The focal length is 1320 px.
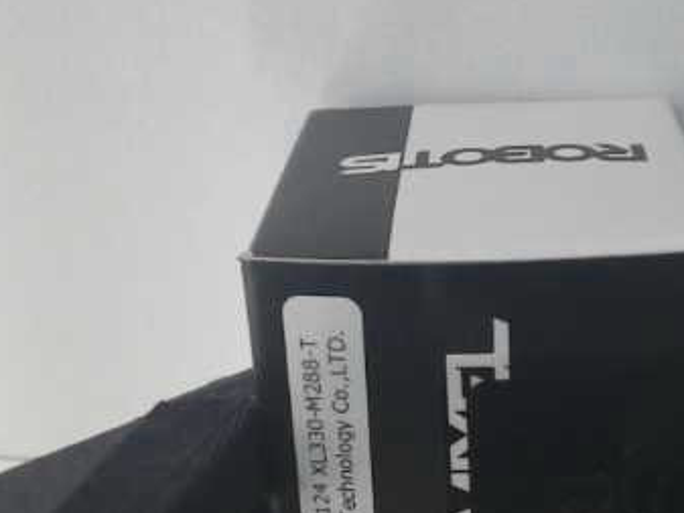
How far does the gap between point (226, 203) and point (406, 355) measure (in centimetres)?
6.2

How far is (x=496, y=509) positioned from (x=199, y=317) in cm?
7.0

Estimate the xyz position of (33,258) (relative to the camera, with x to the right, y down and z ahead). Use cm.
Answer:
(-4.4, 0.0, 19.2)

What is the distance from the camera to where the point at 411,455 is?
133mm

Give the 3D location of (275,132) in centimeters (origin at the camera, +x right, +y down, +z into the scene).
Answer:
(-0.9, -1.6, 17.9)

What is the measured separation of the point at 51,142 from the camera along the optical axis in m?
0.18

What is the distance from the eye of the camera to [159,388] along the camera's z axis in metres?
0.20

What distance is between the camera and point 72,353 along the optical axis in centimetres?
19.7

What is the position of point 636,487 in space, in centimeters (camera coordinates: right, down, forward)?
(3.0, 2.3, 13.2)

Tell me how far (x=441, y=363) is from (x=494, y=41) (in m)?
0.06

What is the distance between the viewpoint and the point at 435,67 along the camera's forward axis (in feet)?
0.56

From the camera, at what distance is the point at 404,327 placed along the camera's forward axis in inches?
5.02

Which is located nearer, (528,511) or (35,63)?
(528,511)

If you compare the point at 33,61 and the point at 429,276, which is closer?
the point at 429,276

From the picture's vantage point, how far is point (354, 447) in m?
0.13

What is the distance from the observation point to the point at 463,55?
6.73 inches

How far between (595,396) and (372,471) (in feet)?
0.08

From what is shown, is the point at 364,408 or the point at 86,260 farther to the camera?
the point at 86,260

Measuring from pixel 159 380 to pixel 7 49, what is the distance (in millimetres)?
51

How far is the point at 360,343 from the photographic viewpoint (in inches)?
5.08
